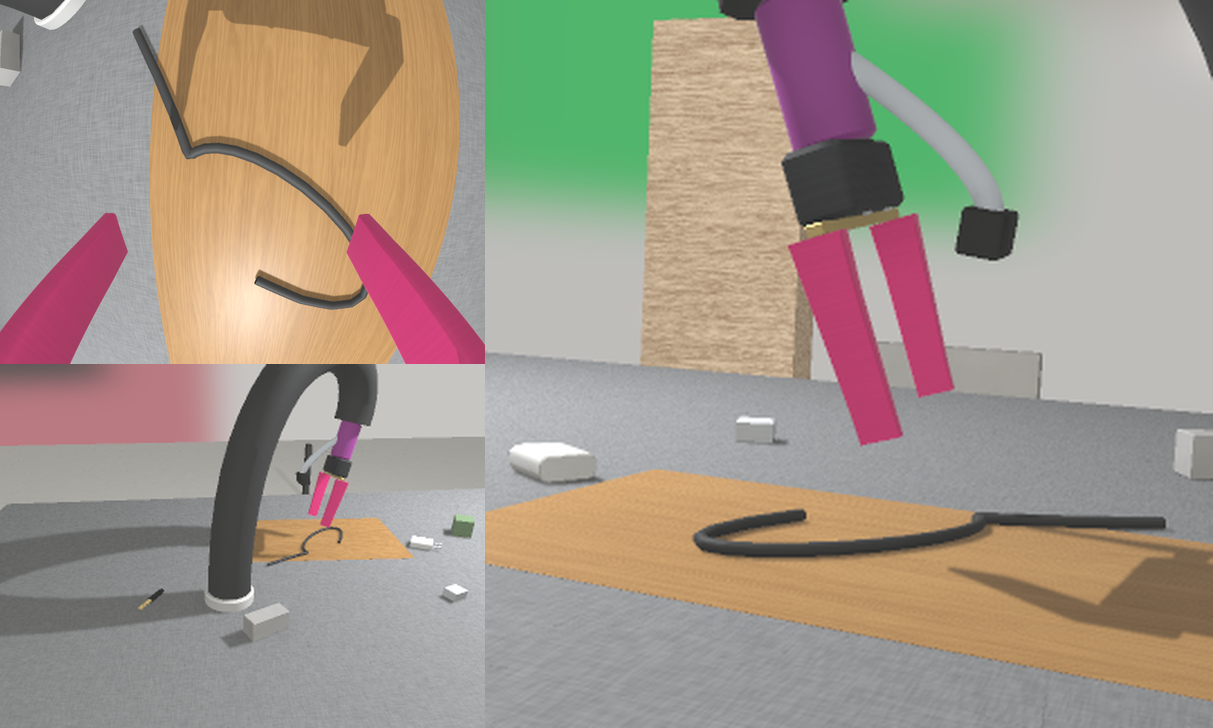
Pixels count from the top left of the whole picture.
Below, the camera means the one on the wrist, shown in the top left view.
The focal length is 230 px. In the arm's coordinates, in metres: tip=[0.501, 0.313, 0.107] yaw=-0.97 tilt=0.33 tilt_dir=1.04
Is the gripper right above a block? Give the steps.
Block: at (16, 60)
Going straight down, the gripper lands at: (251, 201)
Gap right in the image ≈ -0.286 m
Gap up in the image ≈ 0.159 m
Image right, in the arm's axes = (cos(yaw), sin(yaw)) = (cos(-0.97), sin(-0.97)) = (0.565, -0.825)
Image up, in the arm's axes = (-sin(yaw), cos(yaw)) = (0.825, 0.565)
Move = gap right × image right + gap up × image up = -0.286 × (0.565, -0.825) + 0.159 × (0.825, 0.565) = (-0.030, 0.326) m
New position = tip + move = (0.501, 0.313) + (-0.030, 0.326) = (0.471, 0.639) m
Distance to move = √((-0.030)² + 0.326²) = 0.327 m
Lined up (within 0.02 m)? 0.327 ≥ 0.02, so no
